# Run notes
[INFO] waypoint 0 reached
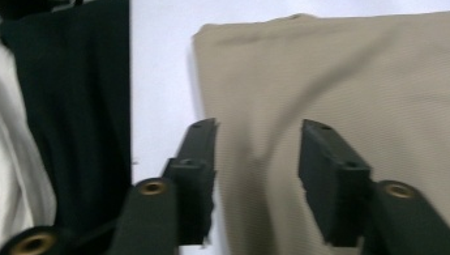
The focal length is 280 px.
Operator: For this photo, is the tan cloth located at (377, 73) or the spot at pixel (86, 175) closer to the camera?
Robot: tan cloth located at (377, 73)
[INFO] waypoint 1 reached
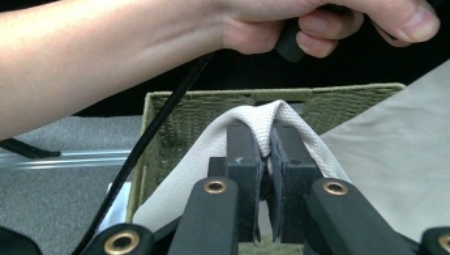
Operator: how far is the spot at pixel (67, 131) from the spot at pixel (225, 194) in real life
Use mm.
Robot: 1499
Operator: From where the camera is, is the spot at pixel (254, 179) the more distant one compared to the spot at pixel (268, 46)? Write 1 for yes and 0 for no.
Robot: 0
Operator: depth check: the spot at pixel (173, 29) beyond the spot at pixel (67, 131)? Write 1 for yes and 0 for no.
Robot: 0
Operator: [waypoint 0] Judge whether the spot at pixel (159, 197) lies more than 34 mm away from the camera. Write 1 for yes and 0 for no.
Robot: 1
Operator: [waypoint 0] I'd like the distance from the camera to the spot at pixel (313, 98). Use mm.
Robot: 134
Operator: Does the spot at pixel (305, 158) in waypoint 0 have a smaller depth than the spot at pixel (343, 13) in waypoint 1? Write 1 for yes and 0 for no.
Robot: 1
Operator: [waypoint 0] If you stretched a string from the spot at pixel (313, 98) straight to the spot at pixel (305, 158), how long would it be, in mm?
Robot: 54
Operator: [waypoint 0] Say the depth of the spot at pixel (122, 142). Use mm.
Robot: 225
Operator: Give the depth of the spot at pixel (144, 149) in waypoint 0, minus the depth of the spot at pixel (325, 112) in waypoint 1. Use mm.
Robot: -298
